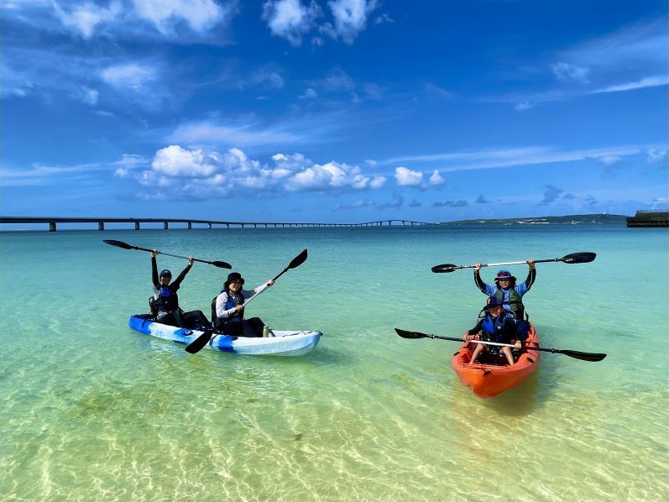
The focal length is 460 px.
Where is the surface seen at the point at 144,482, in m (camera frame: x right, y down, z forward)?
(-2.26, 2.75, 5.45)

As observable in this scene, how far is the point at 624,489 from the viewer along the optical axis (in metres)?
5.17

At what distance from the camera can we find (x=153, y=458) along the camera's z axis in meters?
5.96

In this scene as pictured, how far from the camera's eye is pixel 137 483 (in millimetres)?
5415

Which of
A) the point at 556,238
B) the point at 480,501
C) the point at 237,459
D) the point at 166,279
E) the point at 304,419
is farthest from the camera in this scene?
the point at 556,238

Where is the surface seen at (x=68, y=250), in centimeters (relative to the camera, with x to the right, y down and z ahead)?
(-2801, -2, 4819)

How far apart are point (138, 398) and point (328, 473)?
4.05 metres

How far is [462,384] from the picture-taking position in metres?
8.03

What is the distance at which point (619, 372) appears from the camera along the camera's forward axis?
29.2ft

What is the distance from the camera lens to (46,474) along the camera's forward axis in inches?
223

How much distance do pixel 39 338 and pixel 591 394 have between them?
12800 mm

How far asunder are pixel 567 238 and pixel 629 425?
242ft

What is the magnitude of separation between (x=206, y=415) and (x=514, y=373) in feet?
15.7

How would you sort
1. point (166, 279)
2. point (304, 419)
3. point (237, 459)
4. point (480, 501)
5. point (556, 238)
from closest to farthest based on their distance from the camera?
point (480, 501) → point (237, 459) → point (304, 419) → point (166, 279) → point (556, 238)

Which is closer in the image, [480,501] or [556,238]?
[480,501]

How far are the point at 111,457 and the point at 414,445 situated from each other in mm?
4003

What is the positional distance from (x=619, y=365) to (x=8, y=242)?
82.7m

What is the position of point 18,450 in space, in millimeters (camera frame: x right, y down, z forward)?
(-4298, 2710, 6217)

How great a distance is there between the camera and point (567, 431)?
642 cm

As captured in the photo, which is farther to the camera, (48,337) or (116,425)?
(48,337)

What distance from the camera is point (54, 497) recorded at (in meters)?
5.25

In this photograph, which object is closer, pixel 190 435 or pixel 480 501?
pixel 480 501

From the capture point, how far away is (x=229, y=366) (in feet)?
30.8
